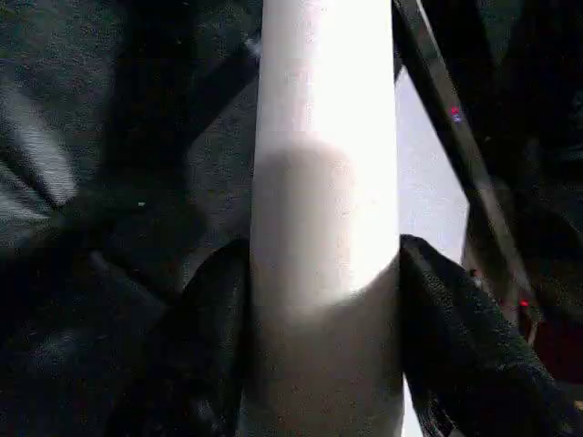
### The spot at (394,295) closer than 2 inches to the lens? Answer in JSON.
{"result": false}

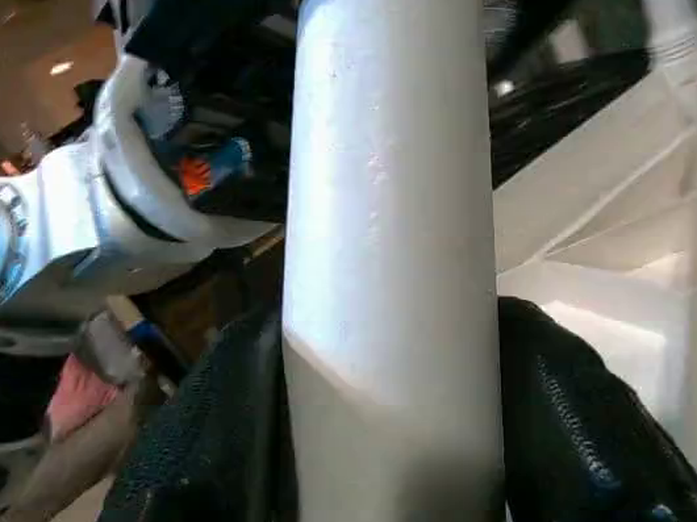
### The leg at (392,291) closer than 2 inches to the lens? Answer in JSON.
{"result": false}

